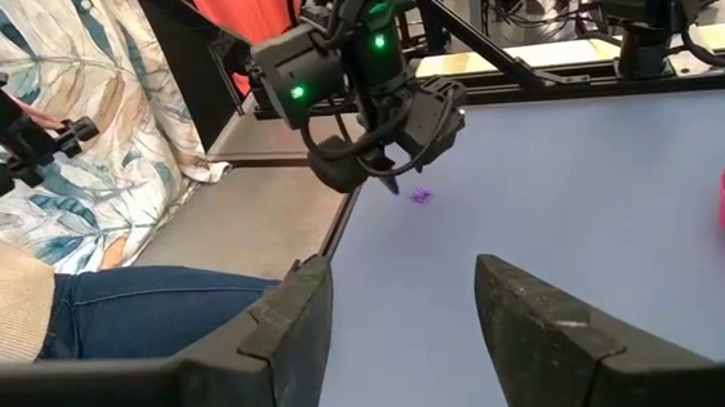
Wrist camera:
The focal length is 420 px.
- range to point (361,160): 42 centimeters.
- point (706,62) camera depth: 56 centimeters.
- point (550,1) depth: 241 centimeters.
- point (141,162) z-depth: 187 centimeters.
